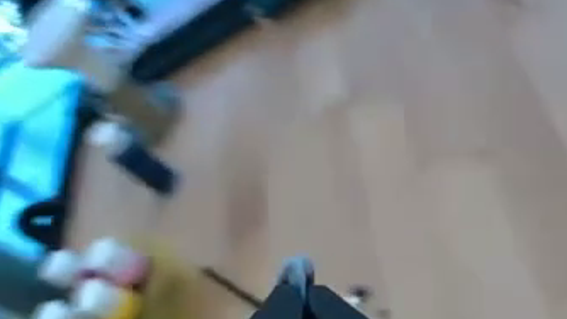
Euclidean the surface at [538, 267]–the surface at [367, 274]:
115mm
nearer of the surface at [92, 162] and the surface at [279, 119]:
The surface at [279, 119]
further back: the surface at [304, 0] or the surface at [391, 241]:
The surface at [304, 0]
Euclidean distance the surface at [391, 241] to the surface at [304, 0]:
354mm
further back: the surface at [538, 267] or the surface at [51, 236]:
The surface at [51, 236]
